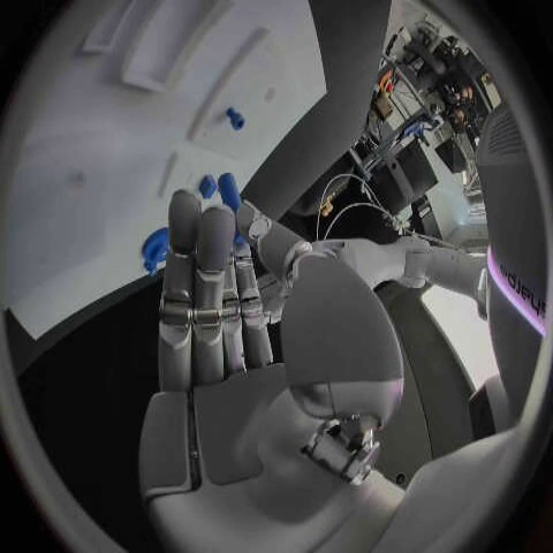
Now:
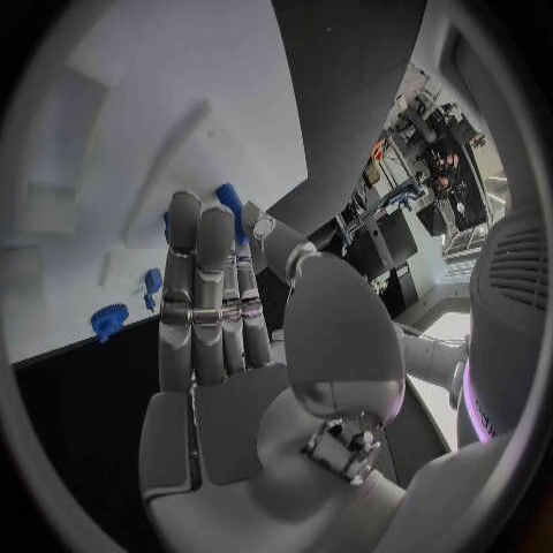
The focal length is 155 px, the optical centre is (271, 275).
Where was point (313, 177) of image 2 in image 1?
[332, 92]
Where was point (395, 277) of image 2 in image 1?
[418, 216]
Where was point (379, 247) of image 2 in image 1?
[399, 179]
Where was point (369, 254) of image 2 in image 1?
[389, 187]
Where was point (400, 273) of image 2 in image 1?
[422, 213]
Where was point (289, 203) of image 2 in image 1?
[313, 121]
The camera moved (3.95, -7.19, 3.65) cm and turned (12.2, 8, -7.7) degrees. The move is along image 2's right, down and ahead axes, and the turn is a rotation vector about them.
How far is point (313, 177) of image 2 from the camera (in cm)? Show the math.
Match in image 1: (332, 92)
Lens distortion: too large to triangulate
Depth ≈ 22.0 cm
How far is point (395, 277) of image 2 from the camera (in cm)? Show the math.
Match in image 1: (418, 216)
Lens distortion: too large to triangulate
Depth ≈ 277.0 cm
